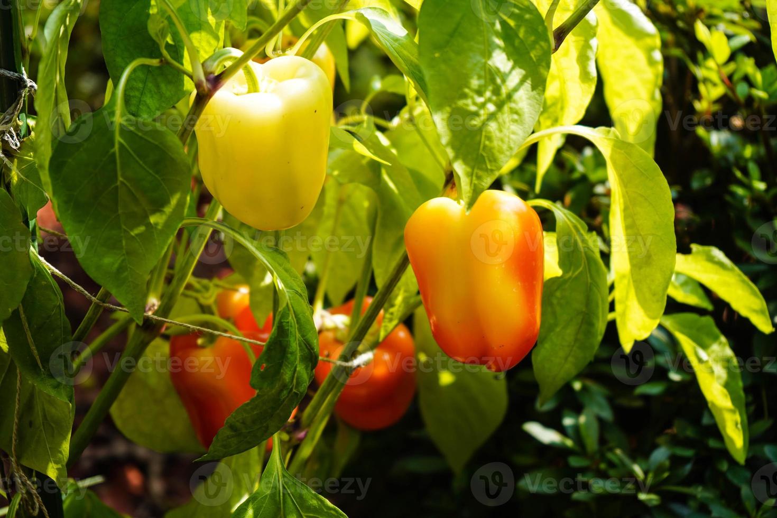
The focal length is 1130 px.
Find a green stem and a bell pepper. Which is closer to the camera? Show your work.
Green stem: pixel (140, 344), depth ≈ 71.9 cm
Bell pepper: pixel (479, 276), depth ≈ 63.8 cm
Depths: 63.8 < 71.9
Closer: bell pepper
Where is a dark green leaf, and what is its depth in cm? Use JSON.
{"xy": [120, 199], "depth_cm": 55.0}
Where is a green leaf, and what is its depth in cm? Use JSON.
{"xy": [274, 360], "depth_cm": 59.8}
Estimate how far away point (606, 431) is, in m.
0.90
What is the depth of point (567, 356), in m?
0.69
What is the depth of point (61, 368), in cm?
63.2
